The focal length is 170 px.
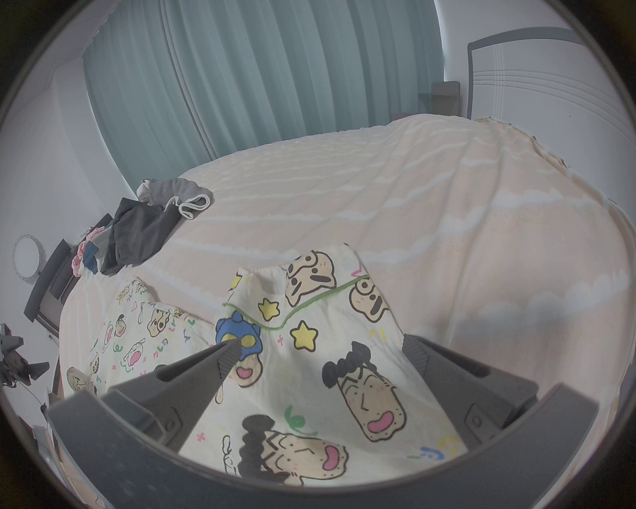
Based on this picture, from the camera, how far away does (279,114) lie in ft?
3.114

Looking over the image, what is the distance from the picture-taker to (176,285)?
0.208 m

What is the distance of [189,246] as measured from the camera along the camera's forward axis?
0.278m

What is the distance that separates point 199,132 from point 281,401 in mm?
1687

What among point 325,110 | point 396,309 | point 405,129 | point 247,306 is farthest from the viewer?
point 325,110

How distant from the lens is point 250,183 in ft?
1.412

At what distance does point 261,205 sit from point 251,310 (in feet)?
0.774

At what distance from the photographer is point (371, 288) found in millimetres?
122

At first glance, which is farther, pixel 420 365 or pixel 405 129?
pixel 405 129

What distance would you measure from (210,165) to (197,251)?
0.970m

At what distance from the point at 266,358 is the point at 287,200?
0.861 ft

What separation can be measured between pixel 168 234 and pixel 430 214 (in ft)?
1.697

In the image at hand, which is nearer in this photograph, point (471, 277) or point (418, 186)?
point (471, 277)

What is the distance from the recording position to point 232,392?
91mm

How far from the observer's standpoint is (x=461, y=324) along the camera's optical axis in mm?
66

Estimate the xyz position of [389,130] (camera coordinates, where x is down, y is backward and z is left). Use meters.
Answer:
(-0.349, -0.398, -0.204)

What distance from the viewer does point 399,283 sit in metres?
0.110

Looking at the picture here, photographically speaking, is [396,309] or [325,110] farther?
[325,110]

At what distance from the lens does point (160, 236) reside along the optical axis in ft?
1.036

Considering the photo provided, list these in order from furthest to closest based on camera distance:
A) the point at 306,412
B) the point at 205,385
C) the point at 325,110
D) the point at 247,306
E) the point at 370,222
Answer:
the point at 325,110
the point at 370,222
the point at 247,306
the point at 306,412
the point at 205,385

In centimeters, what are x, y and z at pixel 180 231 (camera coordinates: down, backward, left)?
(-5.3, -34.1, 32.9)

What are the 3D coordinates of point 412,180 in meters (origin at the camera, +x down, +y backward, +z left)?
(-0.092, -0.190, -0.120)

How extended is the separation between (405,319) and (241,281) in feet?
0.430
